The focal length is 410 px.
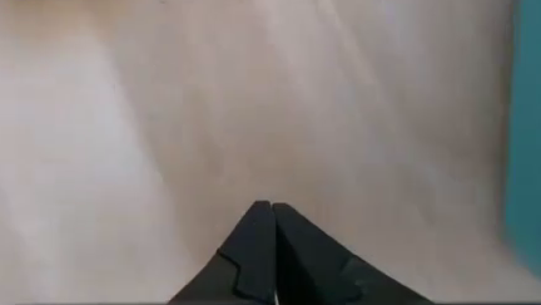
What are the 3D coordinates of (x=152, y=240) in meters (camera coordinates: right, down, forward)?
(-0.034, 0.025, 0.115)

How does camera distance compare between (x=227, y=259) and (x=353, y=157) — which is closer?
(x=227, y=259)

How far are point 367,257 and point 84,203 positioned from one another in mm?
83

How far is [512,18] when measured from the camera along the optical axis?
4.69 inches

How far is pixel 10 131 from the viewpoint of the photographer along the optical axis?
0.112 metres

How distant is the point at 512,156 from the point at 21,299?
0.479 ft

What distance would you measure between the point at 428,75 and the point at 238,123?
0.056m

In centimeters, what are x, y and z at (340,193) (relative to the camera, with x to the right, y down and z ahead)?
(2.0, 1.2, 11.8)

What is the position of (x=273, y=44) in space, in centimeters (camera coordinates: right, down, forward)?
(0.1, -3.1, 11.6)

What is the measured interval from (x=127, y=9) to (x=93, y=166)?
46 mm

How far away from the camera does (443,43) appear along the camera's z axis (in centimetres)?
11.9

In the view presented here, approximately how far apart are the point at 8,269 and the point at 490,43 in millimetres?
154

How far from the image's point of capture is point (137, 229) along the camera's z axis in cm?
11.5

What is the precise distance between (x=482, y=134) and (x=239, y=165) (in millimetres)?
70

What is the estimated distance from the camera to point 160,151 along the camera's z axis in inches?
4.52

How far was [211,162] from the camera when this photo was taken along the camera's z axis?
0.116 meters

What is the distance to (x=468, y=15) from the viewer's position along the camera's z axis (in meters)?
0.119

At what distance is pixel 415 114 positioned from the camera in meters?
0.119

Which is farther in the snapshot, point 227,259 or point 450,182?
point 450,182

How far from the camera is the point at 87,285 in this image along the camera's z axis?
0.375ft
